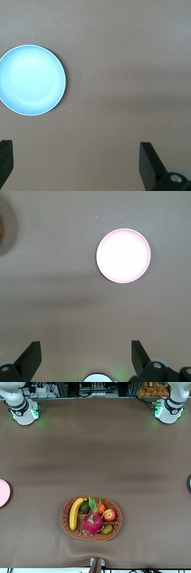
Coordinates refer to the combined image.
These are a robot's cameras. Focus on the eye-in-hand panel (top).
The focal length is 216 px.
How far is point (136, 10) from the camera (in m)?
0.60
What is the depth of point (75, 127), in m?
0.64
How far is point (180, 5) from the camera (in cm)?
59.8
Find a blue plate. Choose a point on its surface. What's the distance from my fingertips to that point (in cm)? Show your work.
Where the fingertips would meet: pixel (76, 154), depth: about 16.4 cm
Blue plate: pixel (30, 80), depth: about 61.5 cm
Ahead = object depth - fingertip depth = 61.5 - 16.4 = 45.1 cm
Right of the fingertips: about -15.9 cm
Down from the fingertips: about -4.1 cm
Total distance = sqrt(ahead^2 + right^2 + down^2) = sqrt(45.1^2 + (-15.9)^2 + (-4.1)^2) = 48.0 cm
